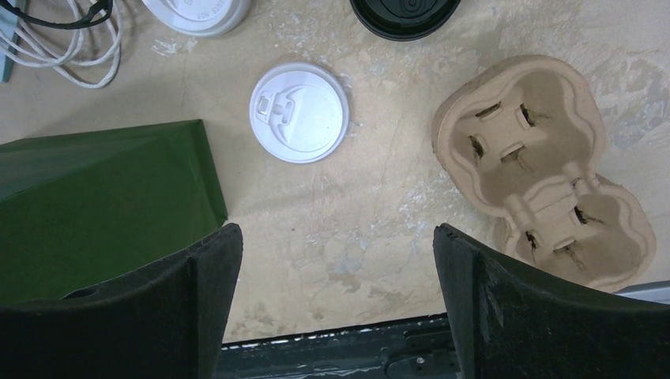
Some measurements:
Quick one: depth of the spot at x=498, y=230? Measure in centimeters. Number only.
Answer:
29.2
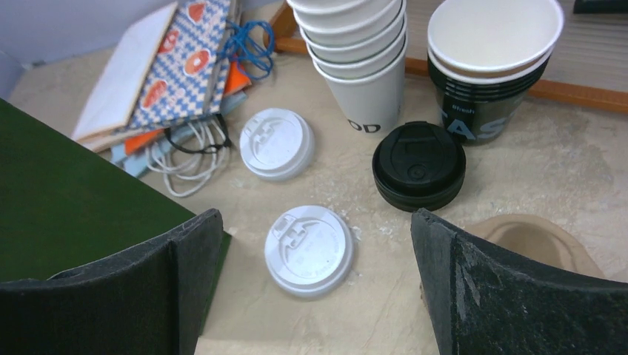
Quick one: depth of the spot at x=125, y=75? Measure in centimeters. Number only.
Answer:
52.7
